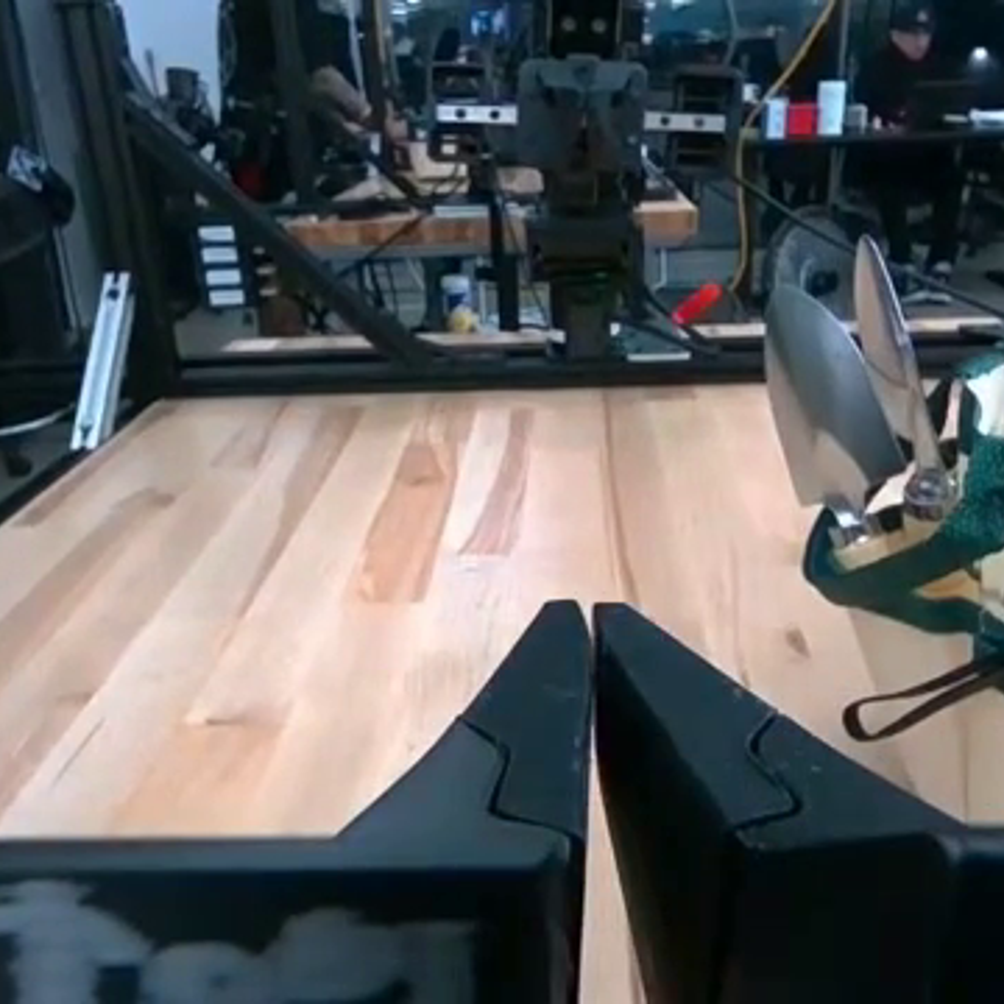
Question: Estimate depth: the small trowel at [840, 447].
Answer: 10.5 in

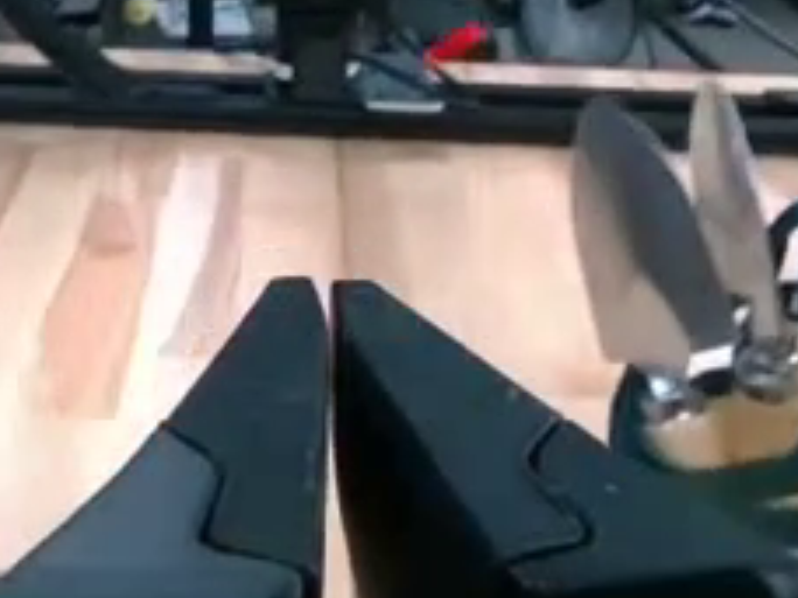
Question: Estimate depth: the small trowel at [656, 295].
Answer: 11.2 in

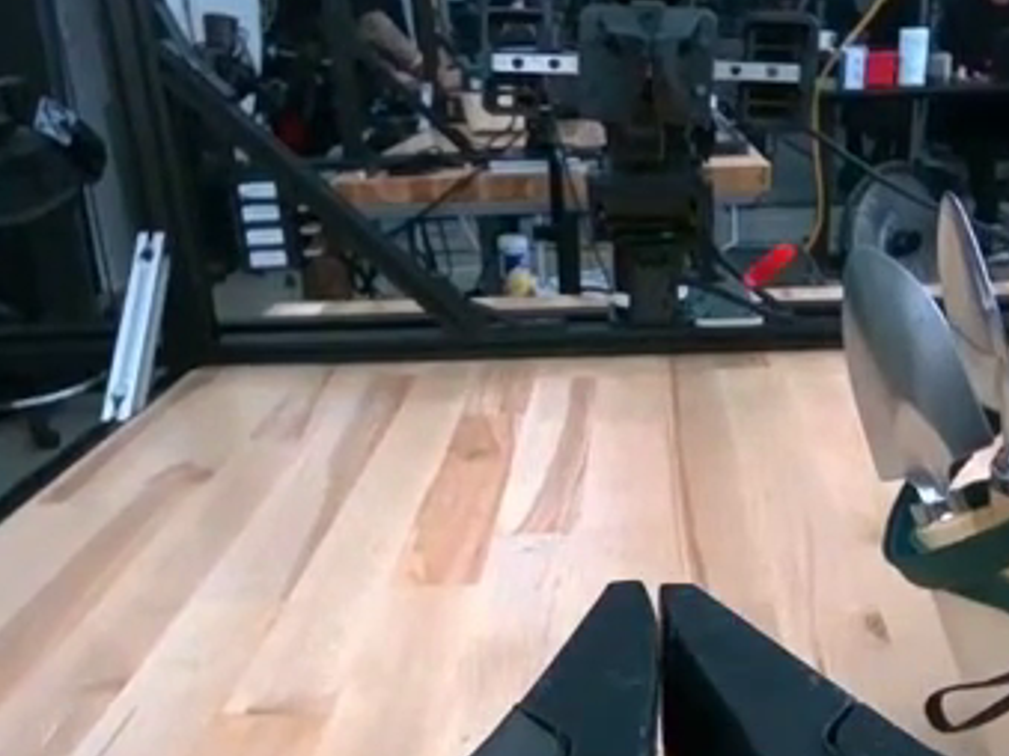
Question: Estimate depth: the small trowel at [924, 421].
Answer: 10.4 in

